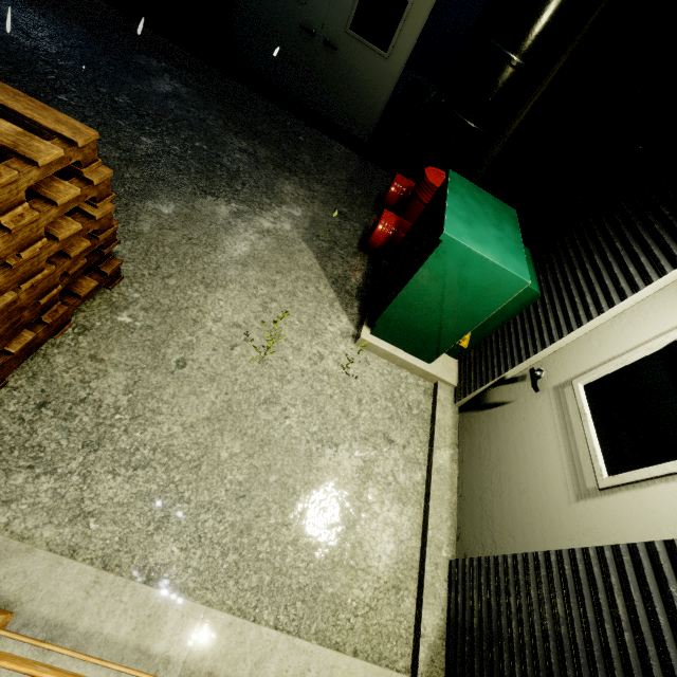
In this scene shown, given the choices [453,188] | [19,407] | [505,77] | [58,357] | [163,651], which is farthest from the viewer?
[505,77]

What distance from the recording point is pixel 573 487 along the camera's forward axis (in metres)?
2.18

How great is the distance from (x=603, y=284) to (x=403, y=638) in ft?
9.90

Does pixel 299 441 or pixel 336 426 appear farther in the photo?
pixel 336 426

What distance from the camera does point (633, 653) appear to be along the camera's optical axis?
1.51 m

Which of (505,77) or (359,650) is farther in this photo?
(505,77)

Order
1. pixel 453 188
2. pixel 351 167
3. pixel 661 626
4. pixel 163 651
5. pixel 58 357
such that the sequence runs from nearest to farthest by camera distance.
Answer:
pixel 661 626
pixel 163 651
pixel 58 357
pixel 453 188
pixel 351 167

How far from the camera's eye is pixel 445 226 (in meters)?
2.75

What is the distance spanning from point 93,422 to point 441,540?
9.33ft

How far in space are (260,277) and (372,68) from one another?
15.5 feet

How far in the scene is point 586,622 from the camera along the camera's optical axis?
1721mm

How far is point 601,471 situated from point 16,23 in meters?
8.05

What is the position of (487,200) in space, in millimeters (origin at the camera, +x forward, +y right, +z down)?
(3469, 1523, -1415)

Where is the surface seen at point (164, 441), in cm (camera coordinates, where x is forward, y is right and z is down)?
(249, -128, 76)

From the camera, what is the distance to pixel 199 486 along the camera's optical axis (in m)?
2.42

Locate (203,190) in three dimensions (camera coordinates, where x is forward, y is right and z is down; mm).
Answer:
(4160, -1658, -1814)

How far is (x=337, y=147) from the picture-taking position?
20.8 feet

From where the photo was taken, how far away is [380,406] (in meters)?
3.45

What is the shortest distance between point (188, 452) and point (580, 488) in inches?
105

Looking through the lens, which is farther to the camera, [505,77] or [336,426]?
[505,77]

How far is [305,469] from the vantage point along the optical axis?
9.16ft

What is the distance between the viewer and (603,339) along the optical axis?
2480mm

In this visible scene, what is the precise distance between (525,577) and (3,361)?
11.8 feet
